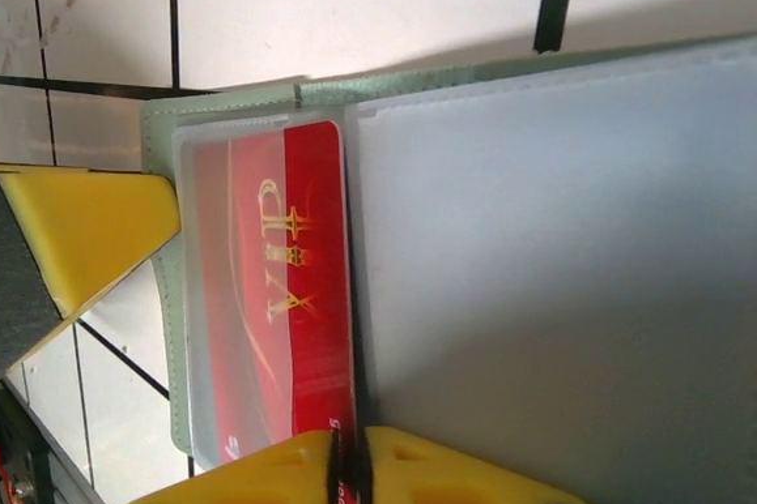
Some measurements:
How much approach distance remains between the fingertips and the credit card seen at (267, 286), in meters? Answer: 0.028 m
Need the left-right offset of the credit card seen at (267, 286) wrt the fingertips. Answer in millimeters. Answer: left 17 mm
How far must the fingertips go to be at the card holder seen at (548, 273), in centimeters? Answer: 4.9 cm
